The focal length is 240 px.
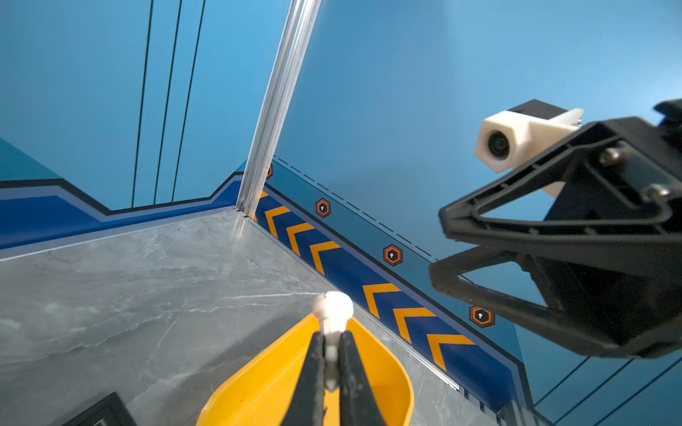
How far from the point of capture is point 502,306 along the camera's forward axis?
0.407 feet

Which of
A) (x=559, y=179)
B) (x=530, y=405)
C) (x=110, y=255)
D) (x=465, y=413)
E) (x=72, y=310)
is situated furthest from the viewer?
(x=530, y=405)

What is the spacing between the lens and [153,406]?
0.245 metres

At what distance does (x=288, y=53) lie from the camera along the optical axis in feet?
1.779

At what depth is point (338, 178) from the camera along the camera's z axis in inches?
22.19

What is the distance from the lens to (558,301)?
4.83 inches

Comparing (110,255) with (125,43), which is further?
(110,255)

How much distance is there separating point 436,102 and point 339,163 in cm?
22.8

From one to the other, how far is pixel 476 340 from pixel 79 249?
0.703m

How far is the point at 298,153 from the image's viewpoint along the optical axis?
60.4 cm

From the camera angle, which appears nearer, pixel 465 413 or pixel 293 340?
pixel 293 340

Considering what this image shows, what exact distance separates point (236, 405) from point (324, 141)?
1.551 feet

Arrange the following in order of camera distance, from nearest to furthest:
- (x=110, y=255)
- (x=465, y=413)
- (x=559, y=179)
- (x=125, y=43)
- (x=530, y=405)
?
(x=559, y=179) → (x=125, y=43) → (x=110, y=255) → (x=465, y=413) → (x=530, y=405)

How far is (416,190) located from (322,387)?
1.521 ft

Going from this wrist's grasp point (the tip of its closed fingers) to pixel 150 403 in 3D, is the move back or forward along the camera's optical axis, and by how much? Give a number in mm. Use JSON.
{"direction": "forward", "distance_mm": 152}

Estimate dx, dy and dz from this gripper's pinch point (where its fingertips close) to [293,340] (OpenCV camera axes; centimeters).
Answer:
(-5.2, 11.3, 22.4)

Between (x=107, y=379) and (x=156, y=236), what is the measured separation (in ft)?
0.787

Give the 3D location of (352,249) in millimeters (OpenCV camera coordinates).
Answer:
(49, 92, 576)

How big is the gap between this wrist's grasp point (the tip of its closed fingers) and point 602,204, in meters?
0.120

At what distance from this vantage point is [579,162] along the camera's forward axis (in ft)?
0.342

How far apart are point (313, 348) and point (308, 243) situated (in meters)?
0.561

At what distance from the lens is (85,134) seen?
1.138ft

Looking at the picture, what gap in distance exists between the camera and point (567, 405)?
42.5cm

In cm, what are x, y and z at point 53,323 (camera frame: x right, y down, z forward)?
(-31.4, 12.1, 26.8)

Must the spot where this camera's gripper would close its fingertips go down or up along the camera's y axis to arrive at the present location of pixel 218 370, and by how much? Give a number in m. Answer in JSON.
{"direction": "down", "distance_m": 0.137}

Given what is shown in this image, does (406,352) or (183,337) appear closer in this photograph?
(183,337)

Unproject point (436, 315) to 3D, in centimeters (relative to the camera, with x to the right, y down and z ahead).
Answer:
(22.1, 21.1, 50.7)
